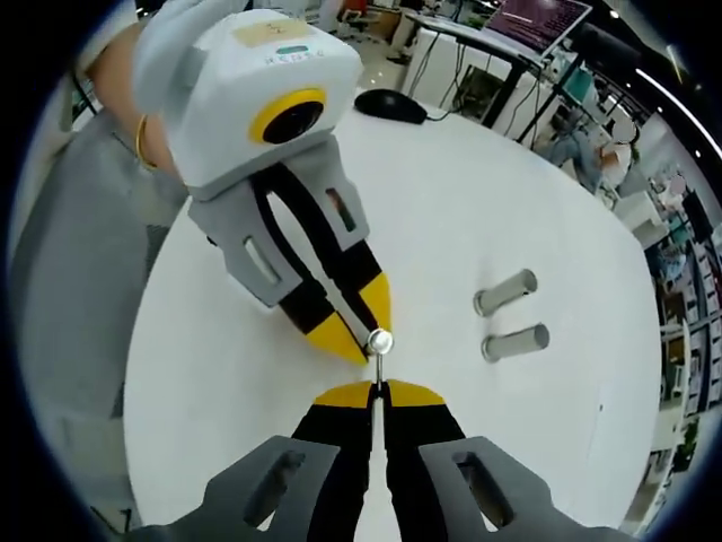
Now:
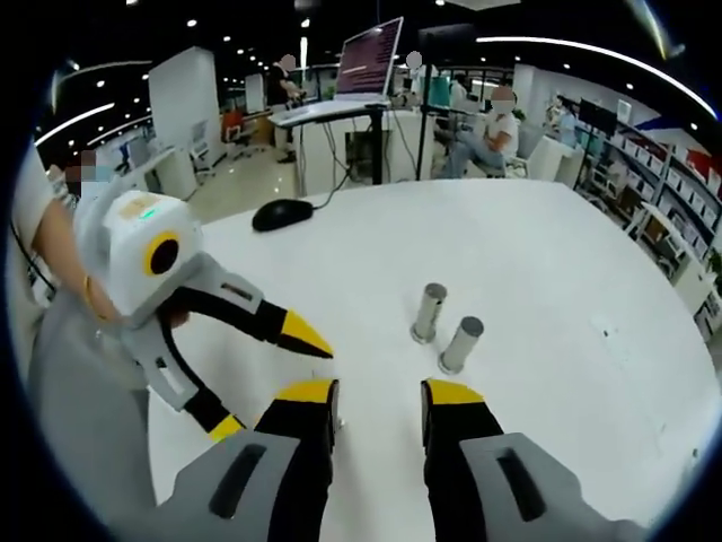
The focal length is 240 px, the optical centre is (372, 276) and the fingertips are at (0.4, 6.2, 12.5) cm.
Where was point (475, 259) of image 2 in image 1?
[553, 261]
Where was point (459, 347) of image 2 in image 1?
[516, 344]
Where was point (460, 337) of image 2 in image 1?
[524, 338]
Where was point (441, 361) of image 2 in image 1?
[486, 343]
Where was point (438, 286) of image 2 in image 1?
[533, 276]
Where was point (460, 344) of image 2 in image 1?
[519, 343]
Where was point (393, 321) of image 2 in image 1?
[462, 280]
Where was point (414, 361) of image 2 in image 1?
[464, 329]
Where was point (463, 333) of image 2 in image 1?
[530, 337]
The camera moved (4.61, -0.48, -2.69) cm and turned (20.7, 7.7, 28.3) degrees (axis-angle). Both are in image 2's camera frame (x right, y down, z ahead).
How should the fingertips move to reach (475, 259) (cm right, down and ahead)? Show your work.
Same point in image 1: (553, 261)
Lens distortion: too large to triangulate
Depth by eye ≈ 32.1 cm
Right of the camera ≈ 14.8 cm
Down from the camera ≈ -2.4 cm
From the fingertips = (right, down, depth) - fingertips = (14.8, -2.4, 32.1) - (0.4, 6.2, 12.5) = (14.4, -8.6, 19.6) cm
If I closed now, would that point be between the fingertips? no
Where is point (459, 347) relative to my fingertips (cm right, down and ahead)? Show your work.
Same point in image 1: (516, 344)
Lens distortion: too large to triangulate
Depth by eye ≈ 17.6 cm
Right of the camera ≈ 7.0 cm
Down from the camera ≈ 5.7 cm
From the fingertips = (right, down, depth) - fingertips = (7.0, 5.7, 17.6) - (0.4, 6.2, 12.5) = (6.6, -0.5, 5.1) cm
If I closed now, would that point be between the fingertips? no
